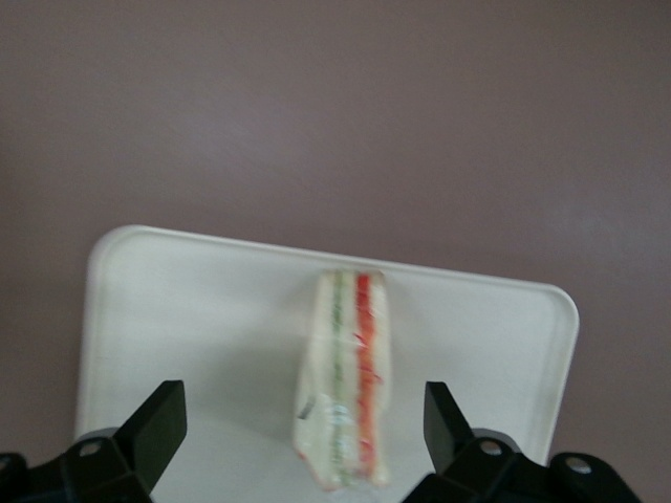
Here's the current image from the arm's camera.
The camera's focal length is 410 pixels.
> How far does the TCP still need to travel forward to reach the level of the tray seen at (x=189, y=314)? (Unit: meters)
0.143 m
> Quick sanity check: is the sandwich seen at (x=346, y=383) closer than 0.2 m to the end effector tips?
yes
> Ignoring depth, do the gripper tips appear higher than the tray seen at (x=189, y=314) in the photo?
no
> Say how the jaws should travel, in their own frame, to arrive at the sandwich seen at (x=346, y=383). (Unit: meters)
right: 0.018 m, down: 0.041 m, forward: 0.084 m
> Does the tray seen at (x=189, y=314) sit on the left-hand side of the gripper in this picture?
yes
